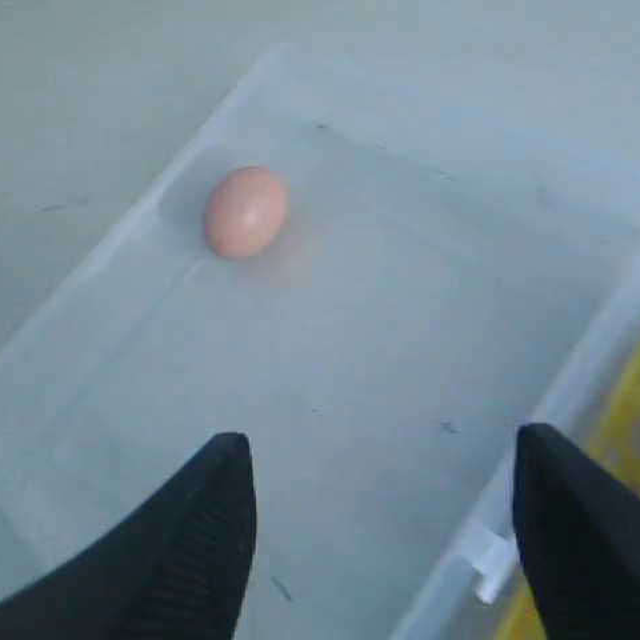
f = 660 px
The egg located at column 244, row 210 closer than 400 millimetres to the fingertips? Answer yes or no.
Yes.
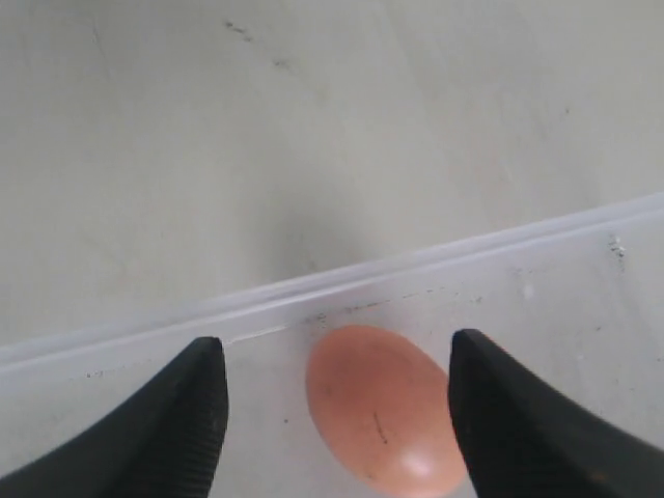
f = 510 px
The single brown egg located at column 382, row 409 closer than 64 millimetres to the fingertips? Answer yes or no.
Yes.
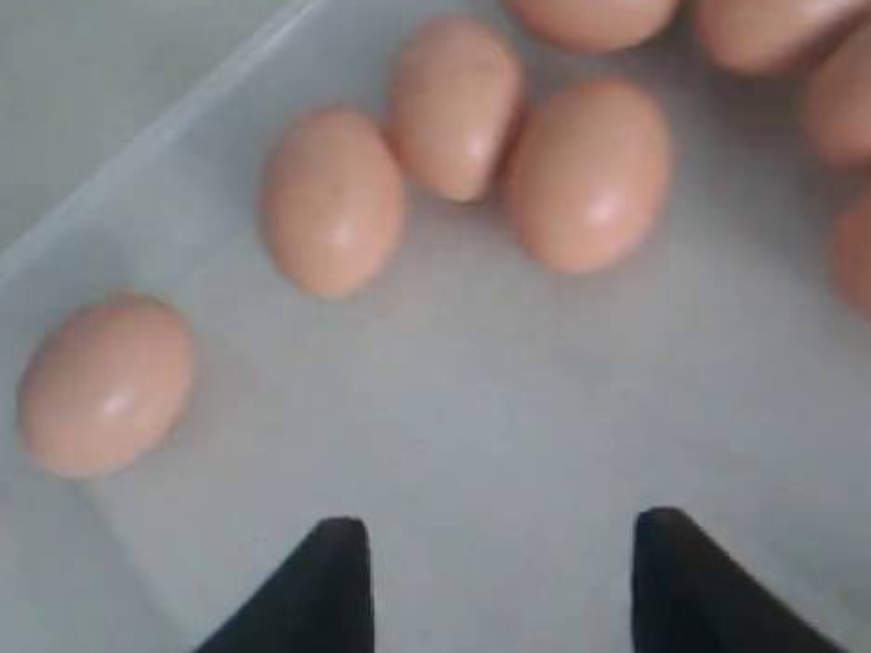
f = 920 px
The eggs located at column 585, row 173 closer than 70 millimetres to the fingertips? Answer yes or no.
No.
